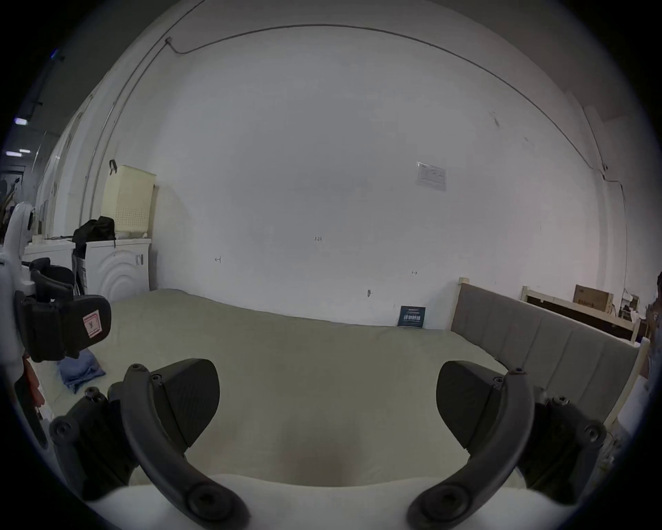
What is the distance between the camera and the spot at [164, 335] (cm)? 56.4
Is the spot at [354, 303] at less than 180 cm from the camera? yes
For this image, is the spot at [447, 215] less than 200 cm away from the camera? yes
